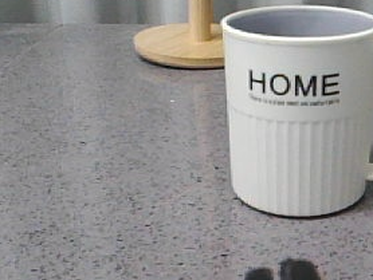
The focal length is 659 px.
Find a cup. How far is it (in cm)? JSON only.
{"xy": [300, 110], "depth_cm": 31.8}
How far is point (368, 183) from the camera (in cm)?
38.1
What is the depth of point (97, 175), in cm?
39.0
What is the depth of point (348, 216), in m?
0.346
